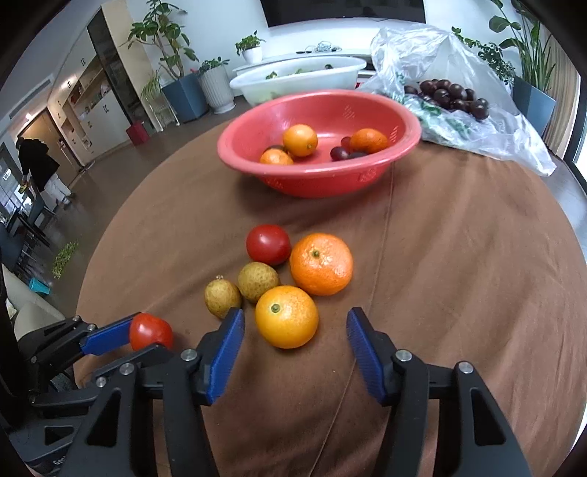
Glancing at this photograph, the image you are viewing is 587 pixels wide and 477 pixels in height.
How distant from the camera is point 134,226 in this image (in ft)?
0.814

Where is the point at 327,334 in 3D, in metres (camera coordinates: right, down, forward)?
(0.020, 0.049, 0.132)

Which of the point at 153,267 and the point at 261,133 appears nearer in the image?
the point at 153,267

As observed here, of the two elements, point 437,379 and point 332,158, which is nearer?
point 437,379

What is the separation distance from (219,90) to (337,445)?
7.879 feet

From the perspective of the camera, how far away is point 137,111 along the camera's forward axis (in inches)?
77.10

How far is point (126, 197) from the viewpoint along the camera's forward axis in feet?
4.529

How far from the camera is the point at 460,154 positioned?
0.207 m

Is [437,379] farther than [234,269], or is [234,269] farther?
[234,269]

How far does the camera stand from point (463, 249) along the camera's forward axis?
0.142m

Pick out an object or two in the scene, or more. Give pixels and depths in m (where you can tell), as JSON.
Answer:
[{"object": "clear plastic bag", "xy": [495, 132]}, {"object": "red bowl", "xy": [279, 179]}, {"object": "white basin", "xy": [293, 78], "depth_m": 0.221}, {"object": "small orange", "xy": [286, 316], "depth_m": 0.111}]

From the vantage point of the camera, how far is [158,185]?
0.958 ft

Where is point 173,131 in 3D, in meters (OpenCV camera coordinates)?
(-1.347, -1.365, 1.966)

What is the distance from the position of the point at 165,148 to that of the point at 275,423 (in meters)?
2.296

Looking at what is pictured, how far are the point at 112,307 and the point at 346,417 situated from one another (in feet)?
0.787

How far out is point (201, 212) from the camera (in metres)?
0.224

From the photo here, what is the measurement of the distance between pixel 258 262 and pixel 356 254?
0.230 ft

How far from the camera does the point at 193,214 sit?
8.88 inches
